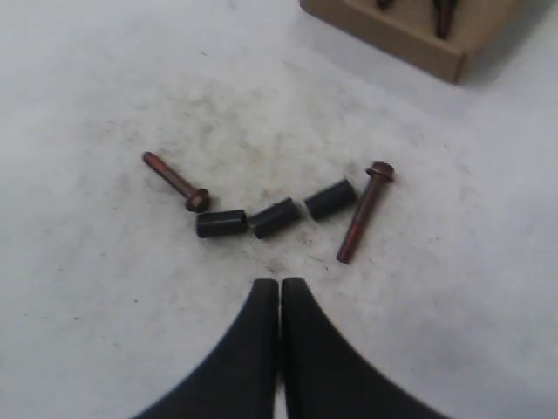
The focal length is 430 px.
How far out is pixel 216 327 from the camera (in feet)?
0.968

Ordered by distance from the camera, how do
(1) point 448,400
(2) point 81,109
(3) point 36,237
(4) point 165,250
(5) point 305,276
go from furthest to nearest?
(2) point 81,109
(3) point 36,237
(4) point 165,250
(5) point 305,276
(1) point 448,400

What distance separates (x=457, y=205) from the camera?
28.8 cm

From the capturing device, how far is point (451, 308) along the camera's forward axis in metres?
0.268

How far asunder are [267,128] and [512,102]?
0.177m

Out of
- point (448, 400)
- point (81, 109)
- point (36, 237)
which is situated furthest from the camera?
point (81, 109)

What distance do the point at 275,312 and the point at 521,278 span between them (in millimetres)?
228

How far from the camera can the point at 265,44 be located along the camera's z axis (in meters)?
0.363

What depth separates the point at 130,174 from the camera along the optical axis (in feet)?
1.146

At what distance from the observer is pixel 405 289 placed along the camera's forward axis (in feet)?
0.910

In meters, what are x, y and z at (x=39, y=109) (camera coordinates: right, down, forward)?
(-0.218, -0.073, 0.391)

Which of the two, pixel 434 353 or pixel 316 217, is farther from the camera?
pixel 316 217

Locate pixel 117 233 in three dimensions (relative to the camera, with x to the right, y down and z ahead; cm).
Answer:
(-12.7, 3.4, 33.5)

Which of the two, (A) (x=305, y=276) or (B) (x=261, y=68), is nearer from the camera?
(A) (x=305, y=276)

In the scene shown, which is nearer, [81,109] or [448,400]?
[448,400]

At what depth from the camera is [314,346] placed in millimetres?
81

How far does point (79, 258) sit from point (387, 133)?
0.834 feet

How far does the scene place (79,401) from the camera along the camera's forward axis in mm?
300

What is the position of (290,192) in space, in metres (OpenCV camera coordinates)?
(0.008, 0.002, 0.315)

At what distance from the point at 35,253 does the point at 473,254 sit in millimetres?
327

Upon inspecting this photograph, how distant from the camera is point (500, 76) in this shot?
12.25 inches

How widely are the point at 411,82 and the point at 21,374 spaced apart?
362 mm

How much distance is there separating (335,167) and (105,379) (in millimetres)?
221
